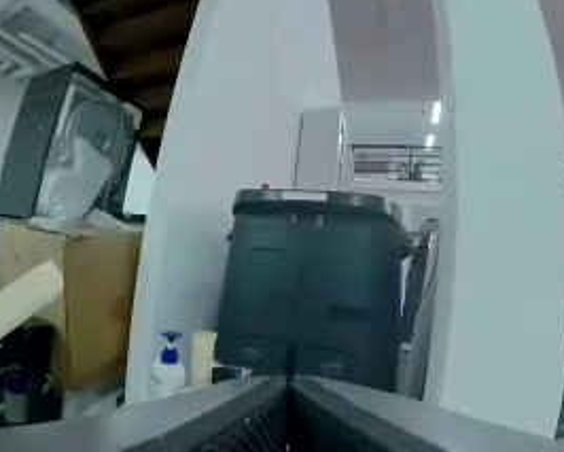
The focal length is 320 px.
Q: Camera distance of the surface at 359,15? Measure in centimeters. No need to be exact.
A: 408 cm
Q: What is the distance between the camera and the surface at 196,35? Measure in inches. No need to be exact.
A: 43 in
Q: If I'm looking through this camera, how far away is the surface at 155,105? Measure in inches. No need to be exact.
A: 94 in
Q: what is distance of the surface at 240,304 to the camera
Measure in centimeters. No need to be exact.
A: 94 cm
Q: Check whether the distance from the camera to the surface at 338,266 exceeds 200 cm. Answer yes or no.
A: No
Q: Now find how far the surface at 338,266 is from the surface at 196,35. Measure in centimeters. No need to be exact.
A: 100 cm
